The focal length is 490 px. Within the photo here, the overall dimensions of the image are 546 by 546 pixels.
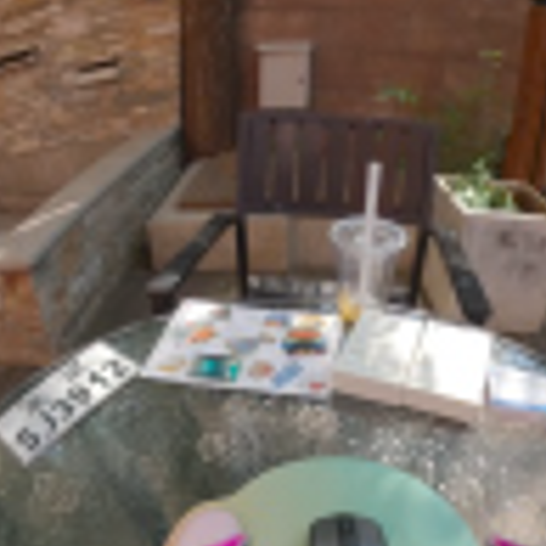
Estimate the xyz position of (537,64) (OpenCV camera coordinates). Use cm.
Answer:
(106.5, -96.0, 177.0)

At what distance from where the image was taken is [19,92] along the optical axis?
9.909ft

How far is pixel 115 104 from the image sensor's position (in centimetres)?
305.8

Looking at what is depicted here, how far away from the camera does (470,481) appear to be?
1.241 ft

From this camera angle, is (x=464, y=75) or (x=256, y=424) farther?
(x=464, y=75)

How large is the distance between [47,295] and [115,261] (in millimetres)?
573

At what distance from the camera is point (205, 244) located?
1049 mm

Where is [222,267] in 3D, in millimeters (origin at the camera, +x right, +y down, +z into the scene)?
(-238, -32, 2302)

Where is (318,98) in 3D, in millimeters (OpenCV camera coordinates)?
(257, -1186, 3176)

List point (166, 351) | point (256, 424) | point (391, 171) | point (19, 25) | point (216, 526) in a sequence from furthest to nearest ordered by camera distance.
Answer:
point (19, 25) → point (391, 171) → point (166, 351) → point (256, 424) → point (216, 526)

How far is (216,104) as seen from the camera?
298.0 cm

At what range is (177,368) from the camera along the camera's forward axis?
0.533m

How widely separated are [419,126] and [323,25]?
2217 mm

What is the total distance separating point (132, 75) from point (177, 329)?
112.92 inches

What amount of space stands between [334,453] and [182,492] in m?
0.142

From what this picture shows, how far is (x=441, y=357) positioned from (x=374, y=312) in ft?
0.333

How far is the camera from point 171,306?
0.885 metres

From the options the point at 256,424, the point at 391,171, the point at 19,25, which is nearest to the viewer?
the point at 256,424

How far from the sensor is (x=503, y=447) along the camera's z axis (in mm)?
408

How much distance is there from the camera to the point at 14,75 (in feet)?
9.709

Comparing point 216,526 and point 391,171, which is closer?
point 216,526

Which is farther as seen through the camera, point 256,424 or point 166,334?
point 166,334

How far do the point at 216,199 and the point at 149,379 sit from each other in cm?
188.4
